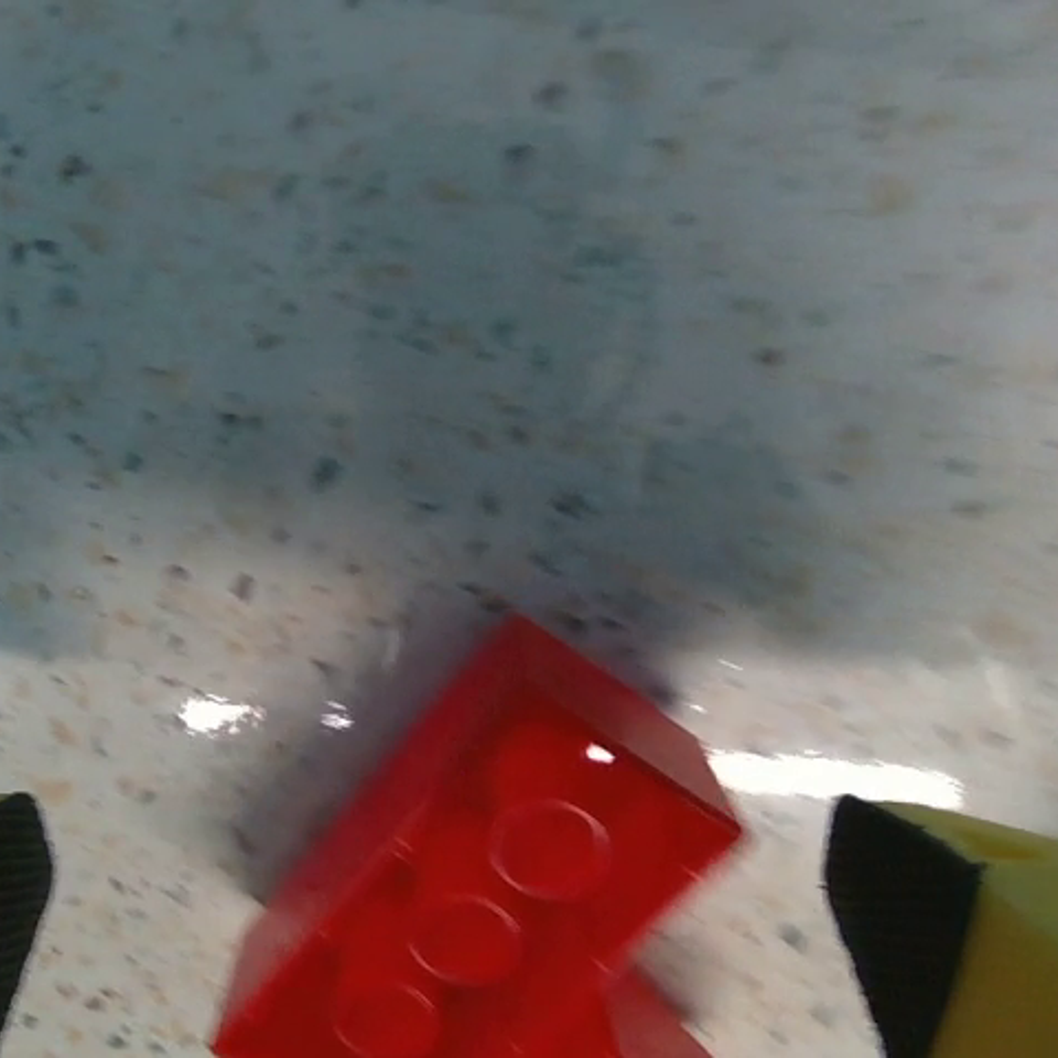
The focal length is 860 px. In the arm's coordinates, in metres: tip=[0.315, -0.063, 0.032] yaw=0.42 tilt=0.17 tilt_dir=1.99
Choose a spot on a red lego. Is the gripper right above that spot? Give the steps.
Red lego: pixel (477, 898)
Where the gripper would land: (437, 839)
Error right in the image ≈ 0.004 m
Error up in the image ≈ -0.007 m
Image right, in the arm's axes = (cos(yaw), sin(yaw)) = (cos(0.42), sin(0.42)) = (0.913, 0.408)
Image up, in the arm's axes = (-sin(yaw), cos(yaw)) = (-0.408, 0.913)
Move = error right × image right + error up × image up = 0.004 × (0.913, 0.408) + (-0.007) × (-0.408, 0.913) = (0.007, -0.005) m
New position = tip + move = (0.315, -0.063) + (0.007, -0.005) = (0.322, -0.068) m
Distance to move = √(0.007² + (-0.005)²) = 0.009 m
Lined up (within 0.02 m)? 0.009 < 0.02, so yes
